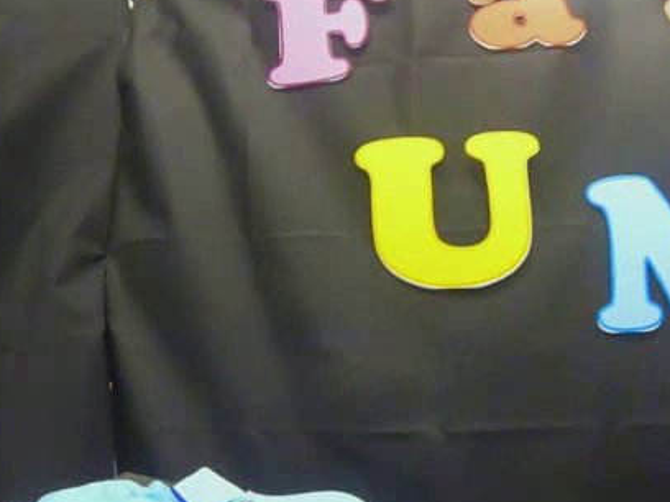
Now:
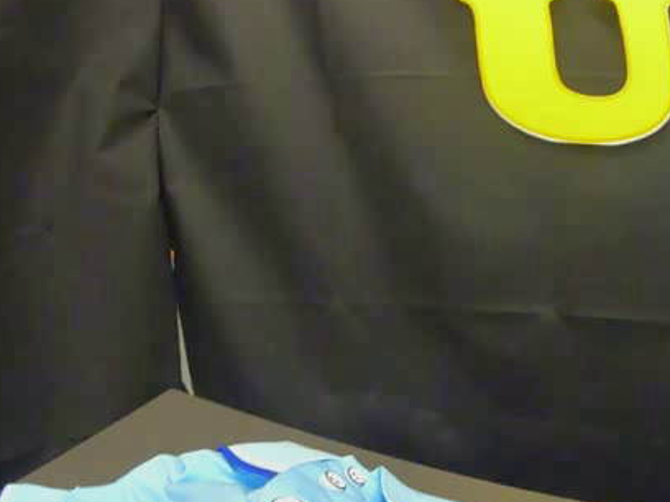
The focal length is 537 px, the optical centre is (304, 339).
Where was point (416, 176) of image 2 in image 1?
[317, 320]
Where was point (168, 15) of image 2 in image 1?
[121, 168]
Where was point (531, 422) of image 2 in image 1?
out of view
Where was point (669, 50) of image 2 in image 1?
[526, 199]
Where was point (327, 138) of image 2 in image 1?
[245, 288]
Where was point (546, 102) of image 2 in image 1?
[424, 255]
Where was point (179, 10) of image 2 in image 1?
[131, 165]
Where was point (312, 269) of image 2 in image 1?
[229, 400]
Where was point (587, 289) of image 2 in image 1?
[463, 407]
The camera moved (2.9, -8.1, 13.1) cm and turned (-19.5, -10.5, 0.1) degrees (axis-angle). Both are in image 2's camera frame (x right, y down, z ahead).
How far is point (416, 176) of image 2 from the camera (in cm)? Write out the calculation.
Match in image 1: (317, 320)
Lens distortion: too large to triangulate
Estimated depth ≈ 73.1 cm
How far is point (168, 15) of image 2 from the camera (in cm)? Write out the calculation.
Match in image 1: (121, 168)
Lens distortion: too large to triangulate
Estimated depth ≈ 71.6 cm
